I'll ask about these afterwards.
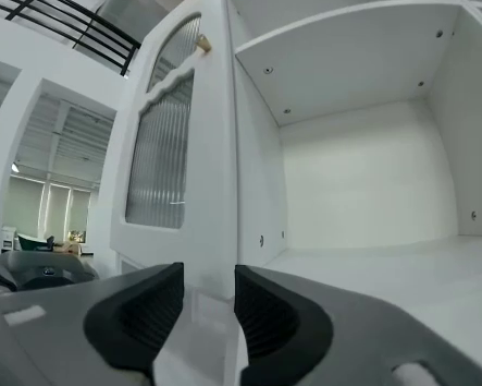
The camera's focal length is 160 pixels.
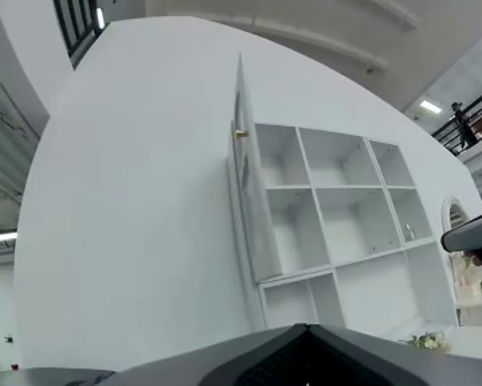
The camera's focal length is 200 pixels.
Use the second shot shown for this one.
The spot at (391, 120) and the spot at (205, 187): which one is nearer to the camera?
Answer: That would be the spot at (205, 187).
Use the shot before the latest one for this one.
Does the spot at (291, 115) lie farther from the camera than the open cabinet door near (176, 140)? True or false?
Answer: True
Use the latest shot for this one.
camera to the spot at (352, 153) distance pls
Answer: 1007 millimetres from the camera.
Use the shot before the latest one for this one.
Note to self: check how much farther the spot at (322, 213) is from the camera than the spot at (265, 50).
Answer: It's 136 millimetres deeper.
